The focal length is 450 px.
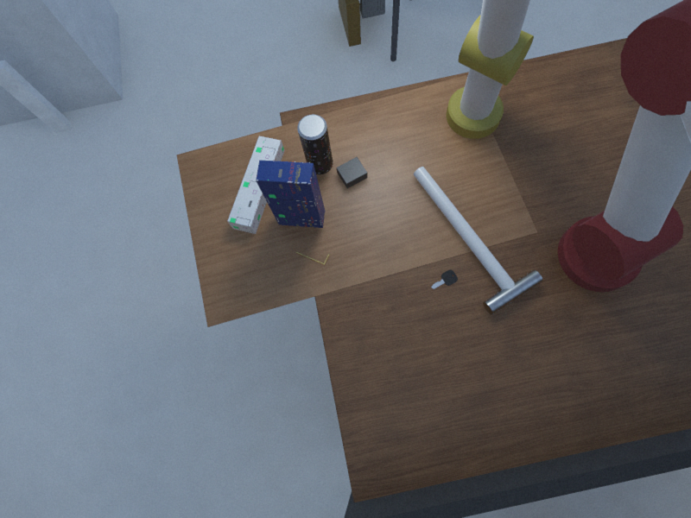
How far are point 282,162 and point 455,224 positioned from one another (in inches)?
13.52

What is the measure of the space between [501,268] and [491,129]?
29.1cm

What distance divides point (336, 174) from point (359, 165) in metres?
0.05

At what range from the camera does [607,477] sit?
593mm

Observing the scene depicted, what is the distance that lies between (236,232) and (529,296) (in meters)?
0.57

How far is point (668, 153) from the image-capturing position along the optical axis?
0.55 m

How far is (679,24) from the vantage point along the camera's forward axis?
434mm

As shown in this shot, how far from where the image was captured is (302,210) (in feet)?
2.66

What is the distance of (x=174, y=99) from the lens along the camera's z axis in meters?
2.13

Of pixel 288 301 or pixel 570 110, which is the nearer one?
pixel 288 301

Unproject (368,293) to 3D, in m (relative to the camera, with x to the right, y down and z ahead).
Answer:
(0.043, 0.064, 0.840)

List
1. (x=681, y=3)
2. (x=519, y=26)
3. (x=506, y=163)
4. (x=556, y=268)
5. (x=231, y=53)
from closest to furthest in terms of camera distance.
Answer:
1. (x=681, y=3)
2. (x=519, y=26)
3. (x=556, y=268)
4. (x=506, y=163)
5. (x=231, y=53)

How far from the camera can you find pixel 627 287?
0.81 meters

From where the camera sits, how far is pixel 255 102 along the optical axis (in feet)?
6.89

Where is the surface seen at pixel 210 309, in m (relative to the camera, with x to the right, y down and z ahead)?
(-0.254, 0.095, 0.848)

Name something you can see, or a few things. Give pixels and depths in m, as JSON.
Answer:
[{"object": "box", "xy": [292, 192], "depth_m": 0.748}, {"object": "can", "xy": [315, 142], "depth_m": 0.809}, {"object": "block", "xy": [351, 172], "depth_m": 0.895}]

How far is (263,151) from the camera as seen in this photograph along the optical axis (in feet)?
2.96

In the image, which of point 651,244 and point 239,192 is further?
point 239,192
